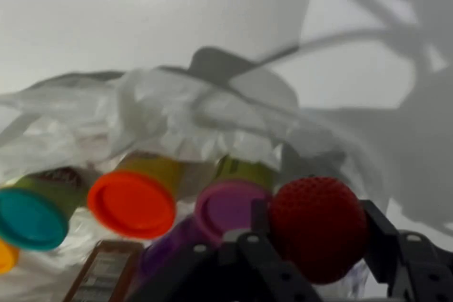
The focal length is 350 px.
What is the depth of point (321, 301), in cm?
8.8
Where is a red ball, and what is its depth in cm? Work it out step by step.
Location: (316, 212)
Opposite edges: (281, 188), (355, 262)
Size in pixels = √((355 − 281)² + (262 − 188)²) = 105 px
Actual size ≈ 4.4 cm
Depth = focal length × actual size ÷ size in pixels = 350 × 4.4 ÷ 105 = 14.7 cm
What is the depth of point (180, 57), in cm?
20.7
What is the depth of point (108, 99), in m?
0.179
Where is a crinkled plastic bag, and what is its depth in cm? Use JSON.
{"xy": [82, 118], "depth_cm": 18.8}
